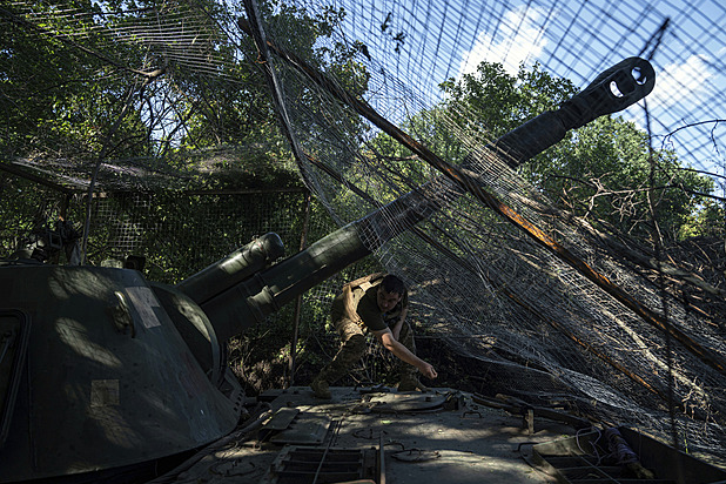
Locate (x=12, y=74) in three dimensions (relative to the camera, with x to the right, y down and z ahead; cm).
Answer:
(-396, -189, 652)

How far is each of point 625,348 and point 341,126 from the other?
2.45 meters

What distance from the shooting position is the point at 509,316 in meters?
5.36

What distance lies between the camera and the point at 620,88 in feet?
11.2

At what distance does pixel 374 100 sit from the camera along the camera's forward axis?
4.03 metres

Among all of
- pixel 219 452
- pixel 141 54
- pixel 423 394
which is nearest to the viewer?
pixel 219 452

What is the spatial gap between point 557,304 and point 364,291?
73.0 inches

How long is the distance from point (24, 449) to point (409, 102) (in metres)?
2.87

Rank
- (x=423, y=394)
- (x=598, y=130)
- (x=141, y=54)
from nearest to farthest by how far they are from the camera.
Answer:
(x=423, y=394) → (x=141, y=54) → (x=598, y=130)

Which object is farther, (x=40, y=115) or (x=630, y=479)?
(x=40, y=115)

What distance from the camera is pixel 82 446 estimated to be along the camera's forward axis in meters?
2.61

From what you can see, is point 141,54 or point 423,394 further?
point 141,54

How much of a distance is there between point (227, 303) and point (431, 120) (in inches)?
92.5

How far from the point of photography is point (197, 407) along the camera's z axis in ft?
10.7

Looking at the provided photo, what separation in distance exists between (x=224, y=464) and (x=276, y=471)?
1.22 ft

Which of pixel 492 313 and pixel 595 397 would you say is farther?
pixel 492 313

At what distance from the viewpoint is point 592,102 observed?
140 inches

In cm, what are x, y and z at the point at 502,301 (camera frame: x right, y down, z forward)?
(129, 55, 536)

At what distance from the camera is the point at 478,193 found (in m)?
3.50

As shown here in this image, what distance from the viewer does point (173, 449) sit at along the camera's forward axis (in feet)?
9.36

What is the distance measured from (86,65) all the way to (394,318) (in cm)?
456

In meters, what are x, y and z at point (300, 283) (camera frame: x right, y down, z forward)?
(-0.55, 0.36, 5.03)

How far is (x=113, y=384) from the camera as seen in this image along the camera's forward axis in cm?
286
